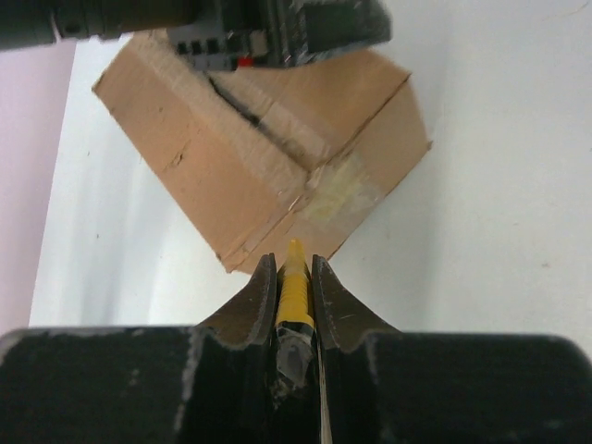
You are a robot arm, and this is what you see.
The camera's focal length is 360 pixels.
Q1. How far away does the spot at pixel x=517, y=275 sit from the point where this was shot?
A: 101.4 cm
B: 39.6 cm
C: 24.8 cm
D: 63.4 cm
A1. C

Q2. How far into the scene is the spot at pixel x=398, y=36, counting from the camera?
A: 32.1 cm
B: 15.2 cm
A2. A

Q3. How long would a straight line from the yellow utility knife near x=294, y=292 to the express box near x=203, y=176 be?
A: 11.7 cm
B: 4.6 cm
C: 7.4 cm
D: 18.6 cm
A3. D

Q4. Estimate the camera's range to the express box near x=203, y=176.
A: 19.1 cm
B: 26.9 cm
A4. B

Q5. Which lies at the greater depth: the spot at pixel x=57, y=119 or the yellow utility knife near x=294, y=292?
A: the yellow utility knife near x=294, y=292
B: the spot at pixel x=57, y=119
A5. B

